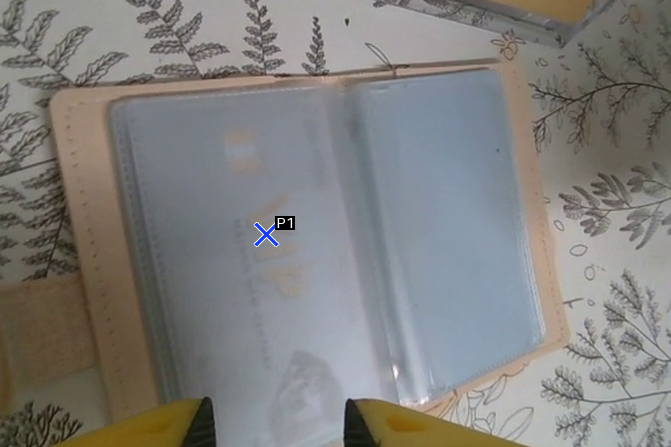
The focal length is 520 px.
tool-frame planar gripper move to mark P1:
left 0.3 centimeters and up 1.4 centimeters
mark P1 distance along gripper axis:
4.9 centimeters
